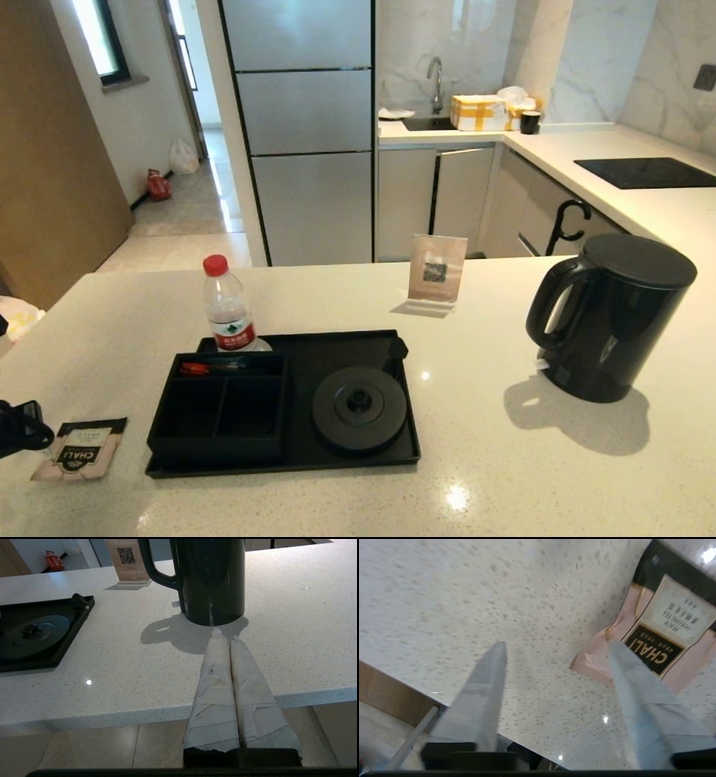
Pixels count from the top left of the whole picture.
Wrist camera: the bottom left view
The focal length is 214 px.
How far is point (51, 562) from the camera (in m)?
3.030
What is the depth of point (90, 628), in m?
0.471
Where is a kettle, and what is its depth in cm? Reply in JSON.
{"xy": [212, 579], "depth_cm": 37.8}
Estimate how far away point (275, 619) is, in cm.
44.8
